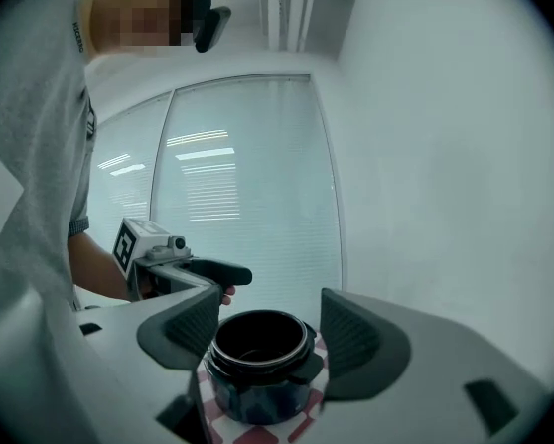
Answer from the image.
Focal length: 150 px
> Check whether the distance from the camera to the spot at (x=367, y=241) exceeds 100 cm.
no
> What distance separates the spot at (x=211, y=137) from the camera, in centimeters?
~76.8 cm
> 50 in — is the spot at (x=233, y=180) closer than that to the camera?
yes
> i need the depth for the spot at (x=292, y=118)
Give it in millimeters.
~790 mm
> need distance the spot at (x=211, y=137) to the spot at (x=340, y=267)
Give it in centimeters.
~101.8 cm
